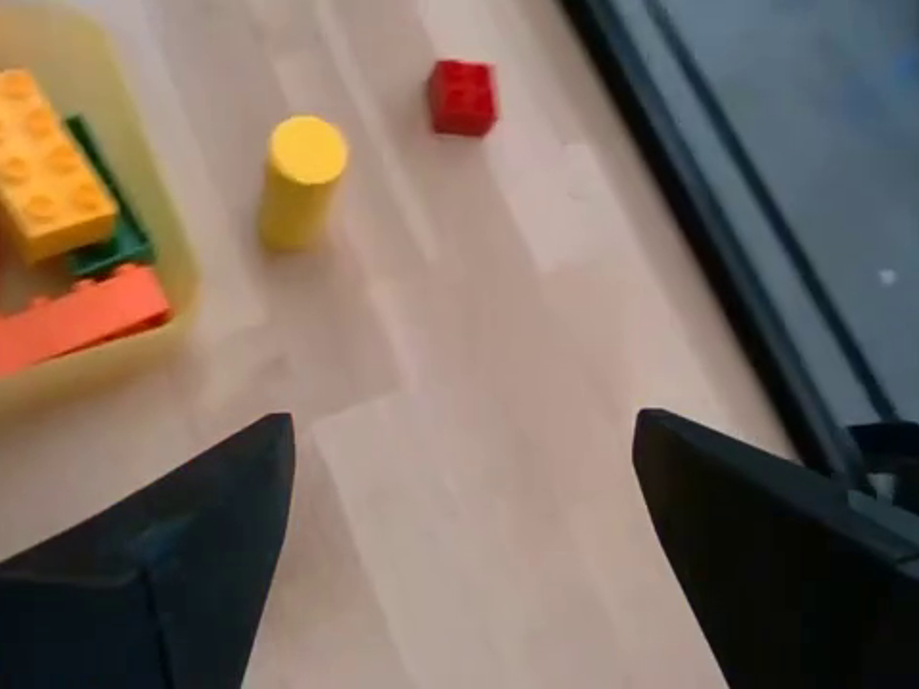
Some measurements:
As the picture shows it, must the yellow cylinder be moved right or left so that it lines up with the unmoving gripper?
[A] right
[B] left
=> [A] right
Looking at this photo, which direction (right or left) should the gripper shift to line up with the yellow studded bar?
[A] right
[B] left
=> [B] left
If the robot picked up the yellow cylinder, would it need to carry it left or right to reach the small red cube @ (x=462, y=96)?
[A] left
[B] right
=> [B] right
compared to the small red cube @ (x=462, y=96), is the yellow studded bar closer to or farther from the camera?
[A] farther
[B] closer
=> [B] closer
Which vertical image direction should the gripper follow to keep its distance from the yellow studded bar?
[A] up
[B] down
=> [B] down
